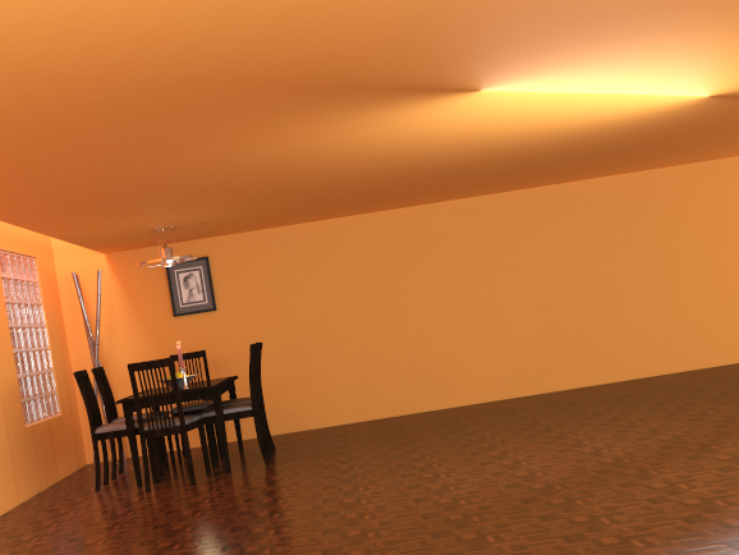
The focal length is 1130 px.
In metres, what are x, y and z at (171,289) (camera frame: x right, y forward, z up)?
(-1.64, 9.40, -0.10)

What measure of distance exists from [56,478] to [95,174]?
371cm

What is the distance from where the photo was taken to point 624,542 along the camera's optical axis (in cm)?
369

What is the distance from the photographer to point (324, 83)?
13.6ft

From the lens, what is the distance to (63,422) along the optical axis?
28.8 ft

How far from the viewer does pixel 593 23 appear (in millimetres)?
3886

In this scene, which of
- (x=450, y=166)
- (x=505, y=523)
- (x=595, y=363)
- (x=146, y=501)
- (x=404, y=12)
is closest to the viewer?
(x=404, y=12)

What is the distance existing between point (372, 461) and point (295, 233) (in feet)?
10.4

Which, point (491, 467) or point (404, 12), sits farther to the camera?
point (491, 467)

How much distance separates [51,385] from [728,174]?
5.79 meters

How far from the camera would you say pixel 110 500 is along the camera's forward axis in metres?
6.75

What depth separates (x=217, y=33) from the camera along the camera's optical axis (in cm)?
324

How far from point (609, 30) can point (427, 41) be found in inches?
27.6

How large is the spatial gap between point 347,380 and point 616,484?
15.9ft

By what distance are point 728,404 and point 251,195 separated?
3.18m

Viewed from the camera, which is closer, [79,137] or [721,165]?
[79,137]

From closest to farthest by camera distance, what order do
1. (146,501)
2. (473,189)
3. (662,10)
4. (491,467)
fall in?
1. (662,10)
2. (491,467)
3. (146,501)
4. (473,189)

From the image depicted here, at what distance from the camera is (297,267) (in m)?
9.48

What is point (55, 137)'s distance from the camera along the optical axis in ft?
14.2

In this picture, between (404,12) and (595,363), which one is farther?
(595,363)

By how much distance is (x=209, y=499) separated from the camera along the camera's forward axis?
617 cm

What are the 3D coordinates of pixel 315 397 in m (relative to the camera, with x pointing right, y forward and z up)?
(-0.45, 9.44, -1.00)

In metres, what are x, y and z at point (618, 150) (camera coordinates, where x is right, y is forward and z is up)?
(1.68, 7.79, 0.85)
